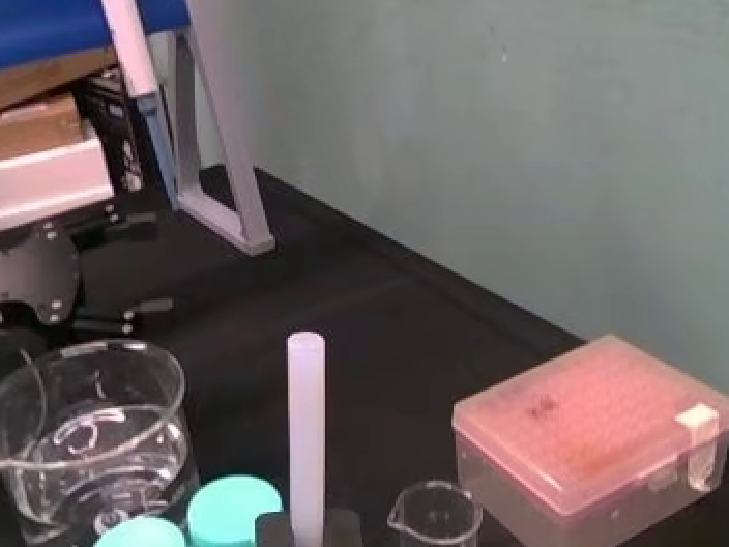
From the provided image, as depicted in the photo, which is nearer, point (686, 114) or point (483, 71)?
point (686, 114)

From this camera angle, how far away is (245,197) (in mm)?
730

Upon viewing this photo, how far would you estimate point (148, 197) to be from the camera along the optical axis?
886 millimetres

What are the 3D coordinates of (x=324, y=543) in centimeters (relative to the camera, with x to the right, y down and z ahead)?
(-0.8, 5.3, 16.3)

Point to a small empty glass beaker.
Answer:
[433, 537]

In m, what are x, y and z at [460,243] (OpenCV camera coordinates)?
(0.128, -0.042, 1.139)

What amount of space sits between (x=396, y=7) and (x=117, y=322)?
745mm

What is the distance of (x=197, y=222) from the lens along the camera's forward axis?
81.6 cm

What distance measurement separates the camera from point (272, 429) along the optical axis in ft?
1.713

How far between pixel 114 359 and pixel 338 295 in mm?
287

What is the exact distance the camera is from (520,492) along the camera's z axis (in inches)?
16.21

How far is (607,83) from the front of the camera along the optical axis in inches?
33.29

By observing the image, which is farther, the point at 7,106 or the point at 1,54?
the point at 7,106

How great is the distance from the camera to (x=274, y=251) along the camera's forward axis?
0.745 metres

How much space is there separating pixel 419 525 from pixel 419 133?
2.590ft

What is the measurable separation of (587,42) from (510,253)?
11.84 inches

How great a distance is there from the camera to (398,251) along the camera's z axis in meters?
0.727

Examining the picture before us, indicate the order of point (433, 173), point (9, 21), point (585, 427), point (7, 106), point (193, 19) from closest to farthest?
point (585, 427) → point (9, 21) → point (193, 19) → point (433, 173) → point (7, 106)
